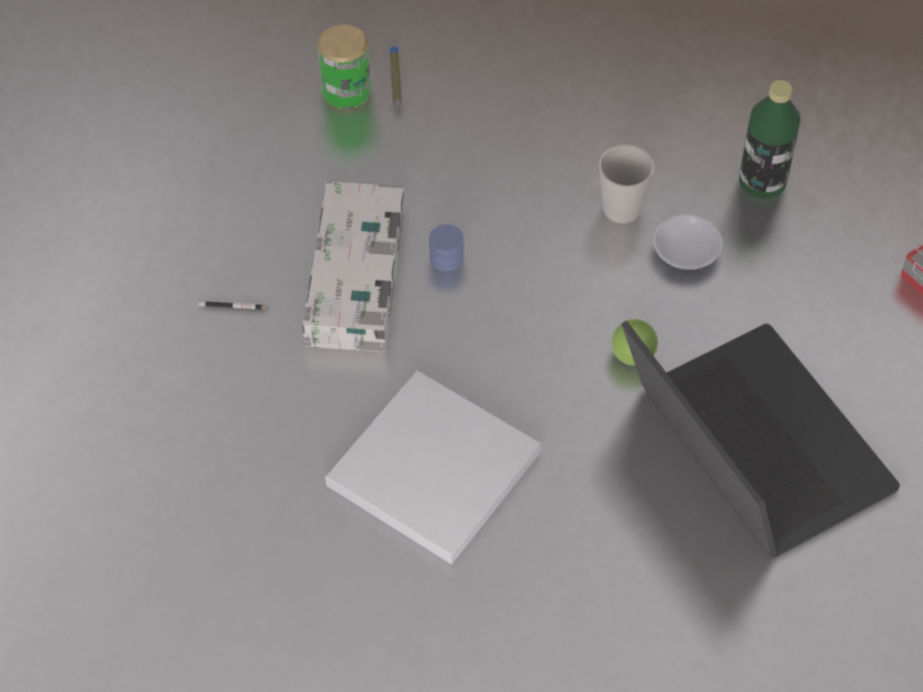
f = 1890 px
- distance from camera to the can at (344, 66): 274cm
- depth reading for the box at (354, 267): 259cm
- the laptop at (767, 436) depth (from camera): 248cm
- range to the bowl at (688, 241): 268cm
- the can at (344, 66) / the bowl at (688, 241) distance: 56cm
